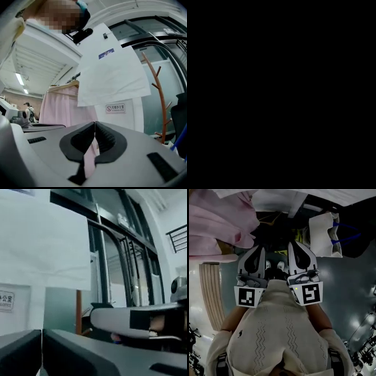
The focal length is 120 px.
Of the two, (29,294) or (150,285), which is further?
(150,285)

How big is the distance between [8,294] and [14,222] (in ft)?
1.546

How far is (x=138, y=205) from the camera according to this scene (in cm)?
414.6

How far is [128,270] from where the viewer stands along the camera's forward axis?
7.564 ft

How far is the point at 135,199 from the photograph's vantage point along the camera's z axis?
395.3 cm

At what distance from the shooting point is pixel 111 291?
71.29 inches

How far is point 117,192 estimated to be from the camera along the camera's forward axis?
3.431 m

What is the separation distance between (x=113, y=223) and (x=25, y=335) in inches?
91.36

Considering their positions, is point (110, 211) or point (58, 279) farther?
point (110, 211)

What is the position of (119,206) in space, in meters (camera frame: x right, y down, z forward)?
(0.850, -2.041, 3.174)

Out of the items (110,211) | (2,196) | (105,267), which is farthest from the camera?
(110,211)

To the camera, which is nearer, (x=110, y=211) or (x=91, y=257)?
(x=91, y=257)

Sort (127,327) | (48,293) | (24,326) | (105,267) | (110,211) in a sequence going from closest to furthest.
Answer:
(127,327)
(24,326)
(48,293)
(105,267)
(110,211)

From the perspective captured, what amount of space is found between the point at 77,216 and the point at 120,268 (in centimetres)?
179.8

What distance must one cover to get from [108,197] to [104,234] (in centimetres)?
159.2

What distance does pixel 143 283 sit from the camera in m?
2.689

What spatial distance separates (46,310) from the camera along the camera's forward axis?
41.53 inches

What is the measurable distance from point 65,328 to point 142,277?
2.085 meters

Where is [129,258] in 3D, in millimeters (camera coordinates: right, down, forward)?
(675, -416, 2331)

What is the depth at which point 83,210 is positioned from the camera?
168.0 centimetres

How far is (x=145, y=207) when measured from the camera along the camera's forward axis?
4043mm

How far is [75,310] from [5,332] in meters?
0.831

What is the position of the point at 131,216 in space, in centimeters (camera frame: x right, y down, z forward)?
(117.1, -178.2, 333.0)
